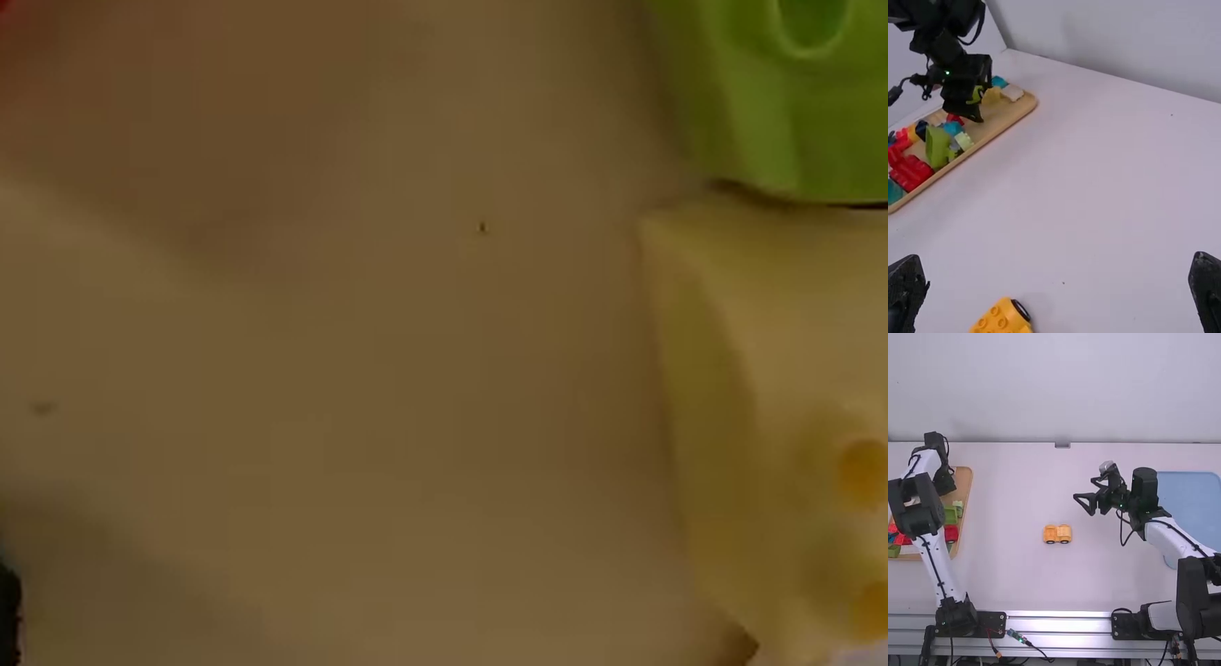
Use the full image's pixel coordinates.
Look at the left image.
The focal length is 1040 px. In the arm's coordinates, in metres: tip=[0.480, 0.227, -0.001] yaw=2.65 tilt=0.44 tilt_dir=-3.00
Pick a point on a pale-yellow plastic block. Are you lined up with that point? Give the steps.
Pale-yellow plastic block: pixel (751, 377)
Spot straight below the gripper: (404, 478)
Gap right in the picture ≈ 0.030 m
Gap up in the picture ≈ 0.014 m
Picture right, in the arm's axes = (cos(yaw), sin(yaw)) = (cos(2.65), sin(2.65)) = (-0.882, 0.472)
Picture up, in the arm's axes = (-sin(yaw), cos(yaw)) = (-0.472, -0.882)
Move = gap right × picture right + gap up × picture up = 0.030 × (-0.882, 0.472) + 0.014 × (-0.472, -0.882) = (-0.033, 0.002) m
New position = tip + move = (0.480, 0.227) + (-0.033, 0.002) = (0.447, 0.229) m
Distance to move = √((-0.033)² + 0.002²) = 0.033 m
Lined up (within 0.02 m)? 0.033 ≥ 0.02, so no
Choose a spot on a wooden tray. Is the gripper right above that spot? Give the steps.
Wooden tray: pixel (306, 288)
Spot straight below the gripper: (404, 478)
Gap right in the picture ≈ -0.010 m
Gap up in the picture ≈ 0.022 m
Picture right, in the arm's axes = (cos(yaw), sin(yaw)) = (cos(2.65), sin(2.65)) = (-0.882, 0.472)
Picture up, in the arm's axes = (-sin(yaw), cos(yaw)) = (-0.472, -0.882)
Move = gap right × picture right + gap up × picture up = -0.010 × (-0.882, 0.472) + 0.022 × (-0.472, -0.882) = (-0.002, -0.024) m
New position = tip + move = (0.480, 0.227) + (-0.002, -0.024) = (0.478, 0.203) m
Distance to move = √((-0.002)² + (-0.024)²) = 0.024 m
Lined up (within 0.02 m)? 0.024 ≥ 0.02, so no
